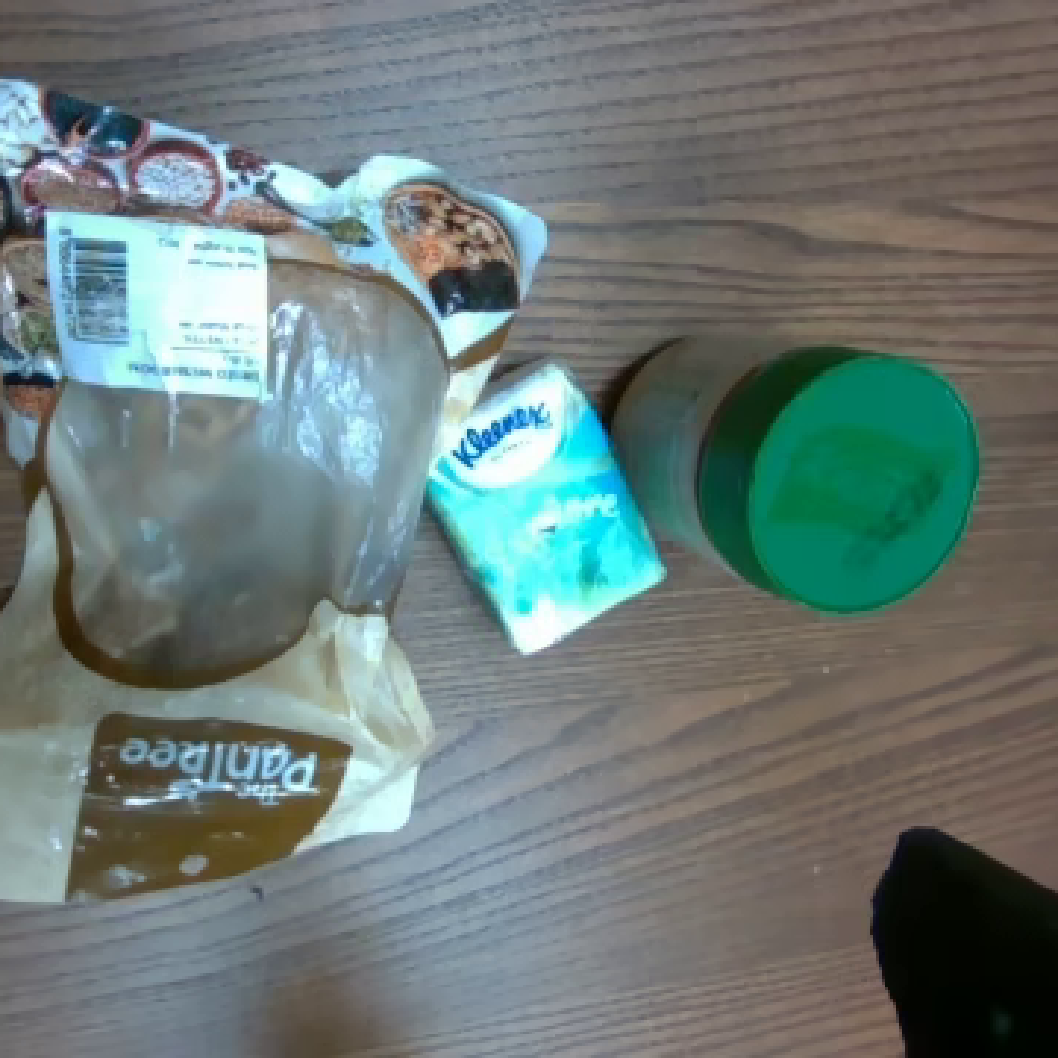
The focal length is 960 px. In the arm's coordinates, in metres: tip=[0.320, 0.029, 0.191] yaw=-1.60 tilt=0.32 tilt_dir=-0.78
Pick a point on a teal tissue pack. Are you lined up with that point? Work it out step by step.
Teal tissue pack: pixel (527, 495)
Going straight down, the gripper lands at: (278, 525)
Gap right in the image ≈ 0.072 m
Gap up in the image ≈ 0.004 m
Image right, in the arm's axes = (cos(yaw), sin(yaw)) = (cos(-1.60), sin(-1.60)) = (-0.029, -1.000)
Image up, in the arm's axes = (-sin(yaw), cos(yaw)) = (1.000, -0.029)
Move = gap right × image right + gap up × image up = 0.072 × (-0.029, -1.000) + 0.004 × (1.000, -0.029) = (0.002, -0.072) m
New position = tip + move = (0.320, 0.029) + (0.002, -0.072) = (0.322, -0.043) m
Distance to move = √(0.002² + (-0.072)²) = 0.072 m
Lined up (within 0.02 m)? 0.072 ≥ 0.02, so no
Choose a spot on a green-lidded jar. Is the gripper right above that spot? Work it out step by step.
Green-lidded jar: pixel (797, 451)
Going straight down, the gripper lands at: (278, 525)
Gap right in the image ≈ 0.121 m
Gap up in the image ≈ 0.024 m
Image right, in the arm's axes = (cos(yaw), sin(yaw)) = (cos(-1.60), sin(-1.60)) = (-0.029, -1.000)
Image up, in the arm's axes = (-sin(yaw), cos(yaw)) = (1.000, -0.029)
Move = gap right × image right + gap up × image up = 0.121 × (-0.029, -1.000) + 0.024 × (1.000, -0.029) = (0.020, -0.122) m
New position = tip + move = (0.320, 0.029) + (0.020, -0.122) = (0.340, -0.093) m
Distance to move = √(0.020² + (-0.122)²) = 0.124 m
Lined up (within 0.02 m)? 0.124 ≥ 0.02, so no
